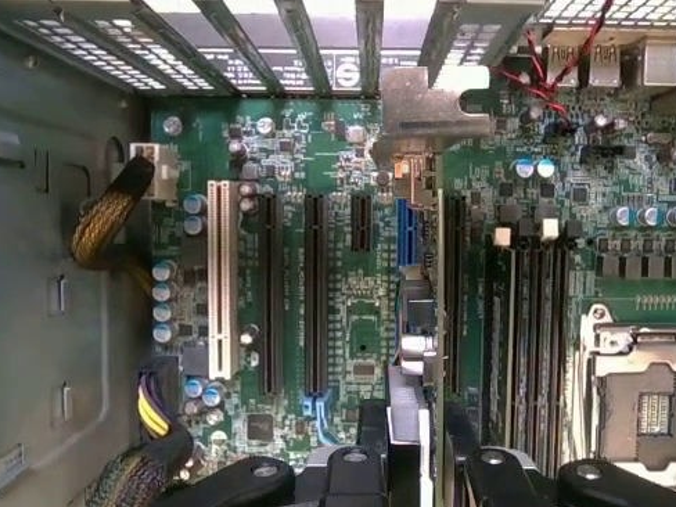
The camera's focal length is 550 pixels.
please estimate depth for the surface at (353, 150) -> Around 9.5 in
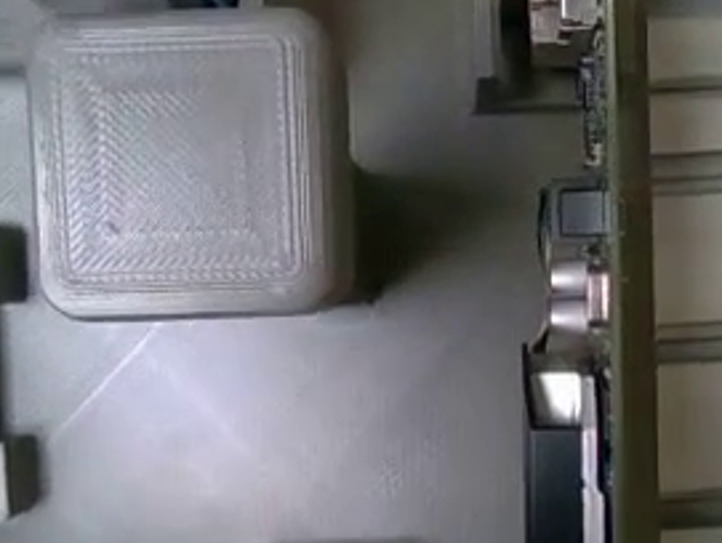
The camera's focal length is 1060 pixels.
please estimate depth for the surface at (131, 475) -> Around 9.5 in
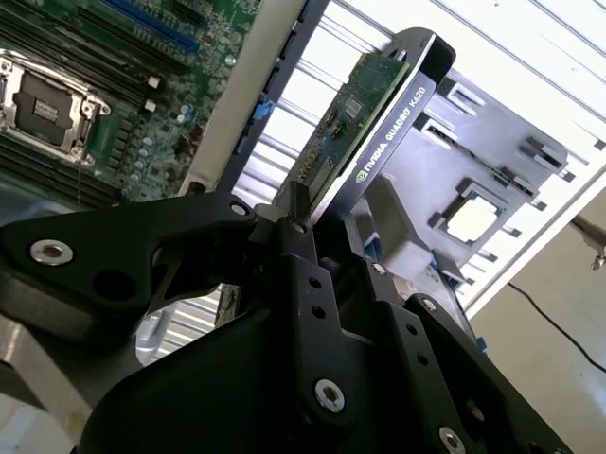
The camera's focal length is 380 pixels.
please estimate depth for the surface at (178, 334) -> Around 19.4 in
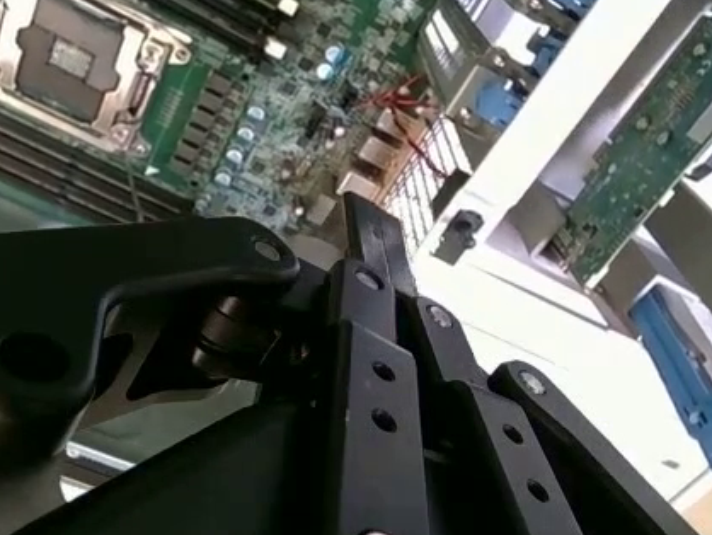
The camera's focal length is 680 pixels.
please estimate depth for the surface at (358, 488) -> Around 2.7 in
